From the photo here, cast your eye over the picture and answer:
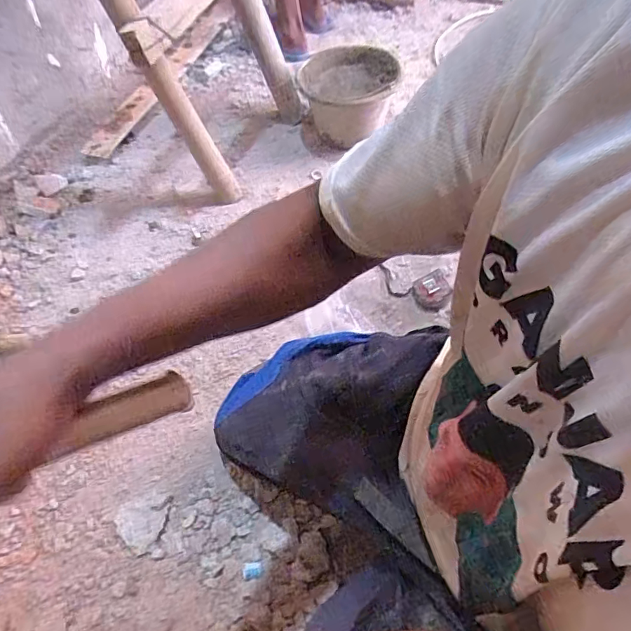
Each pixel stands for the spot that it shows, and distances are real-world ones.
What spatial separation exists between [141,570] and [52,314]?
55.3 cm

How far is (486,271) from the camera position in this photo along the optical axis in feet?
0.896

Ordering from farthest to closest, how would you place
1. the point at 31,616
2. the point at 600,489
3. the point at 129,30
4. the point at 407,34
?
the point at 407,34, the point at 129,30, the point at 31,616, the point at 600,489

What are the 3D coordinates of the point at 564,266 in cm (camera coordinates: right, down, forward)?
(11.4, -2.2, 22.4)

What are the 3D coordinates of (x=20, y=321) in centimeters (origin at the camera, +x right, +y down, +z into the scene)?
(-59.9, 1.2, 99.6)

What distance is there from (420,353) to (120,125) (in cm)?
111.0

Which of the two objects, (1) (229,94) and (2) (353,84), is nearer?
(2) (353,84)

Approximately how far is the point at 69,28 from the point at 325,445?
1.352 metres

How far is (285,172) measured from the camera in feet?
4.001

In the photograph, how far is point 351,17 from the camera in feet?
5.484

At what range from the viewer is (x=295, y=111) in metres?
1.380

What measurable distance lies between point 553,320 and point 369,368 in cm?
40.2

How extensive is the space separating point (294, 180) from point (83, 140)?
61.4 cm

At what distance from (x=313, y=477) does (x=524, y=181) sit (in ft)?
1.492

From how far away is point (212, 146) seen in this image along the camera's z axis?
1105 mm

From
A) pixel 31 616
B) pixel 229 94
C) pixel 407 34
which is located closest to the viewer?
pixel 31 616

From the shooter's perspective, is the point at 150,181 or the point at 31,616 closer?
the point at 31,616

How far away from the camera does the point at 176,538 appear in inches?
29.56

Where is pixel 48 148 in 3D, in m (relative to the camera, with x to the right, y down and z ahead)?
(-0.718, -0.449, 1.318)

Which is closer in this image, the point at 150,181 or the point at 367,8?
the point at 150,181

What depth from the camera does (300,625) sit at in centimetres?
68.3

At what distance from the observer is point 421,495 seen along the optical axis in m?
0.445

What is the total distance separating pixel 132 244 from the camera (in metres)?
1.111
